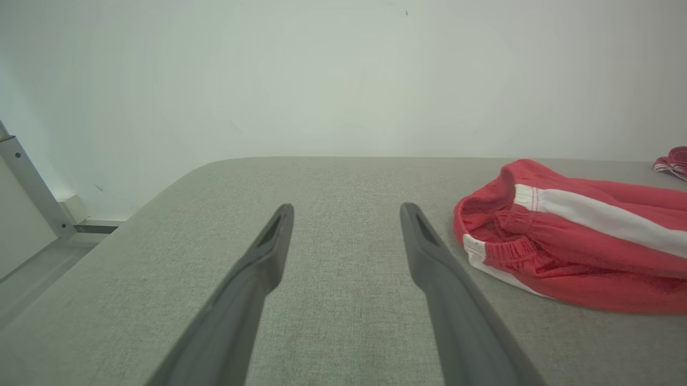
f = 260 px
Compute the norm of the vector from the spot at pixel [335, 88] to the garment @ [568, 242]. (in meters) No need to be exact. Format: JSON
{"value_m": 0.53}
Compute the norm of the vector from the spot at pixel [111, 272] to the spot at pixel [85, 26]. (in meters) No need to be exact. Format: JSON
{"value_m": 0.64}
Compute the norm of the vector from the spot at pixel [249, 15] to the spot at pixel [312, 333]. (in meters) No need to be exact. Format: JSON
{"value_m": 0.62}
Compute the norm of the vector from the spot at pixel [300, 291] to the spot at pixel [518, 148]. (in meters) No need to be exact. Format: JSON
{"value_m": 0.67}
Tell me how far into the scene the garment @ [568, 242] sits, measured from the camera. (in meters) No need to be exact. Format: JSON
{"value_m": 0.21}
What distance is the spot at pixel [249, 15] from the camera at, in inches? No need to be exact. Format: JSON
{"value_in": 21}
